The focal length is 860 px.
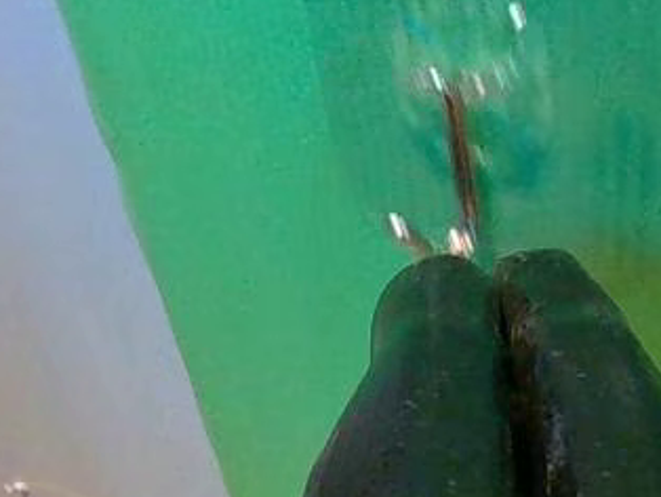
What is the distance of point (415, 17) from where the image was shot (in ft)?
0.39

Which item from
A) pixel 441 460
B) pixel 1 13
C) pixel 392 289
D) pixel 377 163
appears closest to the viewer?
pixel 441 460

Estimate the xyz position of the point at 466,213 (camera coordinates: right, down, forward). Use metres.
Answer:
(0.021, -0.005, 0.129)

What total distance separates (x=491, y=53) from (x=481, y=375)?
57 mm

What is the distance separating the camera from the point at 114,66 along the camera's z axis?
17.2 cm

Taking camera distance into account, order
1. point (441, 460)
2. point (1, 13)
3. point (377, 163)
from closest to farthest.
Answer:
point (441, 460) → point (377, 163) → point (1, 13)

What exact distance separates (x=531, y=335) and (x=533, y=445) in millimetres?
14

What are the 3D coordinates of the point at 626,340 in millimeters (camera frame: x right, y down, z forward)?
(28, 9, 79)

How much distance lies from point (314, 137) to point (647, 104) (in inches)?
2.23

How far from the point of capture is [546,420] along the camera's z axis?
0.07 m

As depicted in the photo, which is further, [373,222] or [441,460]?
[373,222]

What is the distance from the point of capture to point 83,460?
1.100ft

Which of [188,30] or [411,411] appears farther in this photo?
[188,30]

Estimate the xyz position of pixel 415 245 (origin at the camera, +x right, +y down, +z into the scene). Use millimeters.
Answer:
(14, -1, 138)

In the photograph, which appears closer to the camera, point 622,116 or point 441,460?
point 441,460

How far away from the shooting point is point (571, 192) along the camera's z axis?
11.7 centimetres

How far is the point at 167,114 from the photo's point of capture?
0.17 metres

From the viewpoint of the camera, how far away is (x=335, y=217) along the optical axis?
0.15m

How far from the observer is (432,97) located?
12.3cm

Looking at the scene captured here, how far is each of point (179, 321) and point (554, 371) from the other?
0.15 meters

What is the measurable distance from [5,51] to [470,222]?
13.3cm

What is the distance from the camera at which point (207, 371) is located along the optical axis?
21.8 cm

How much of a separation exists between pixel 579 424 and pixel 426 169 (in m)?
0.07
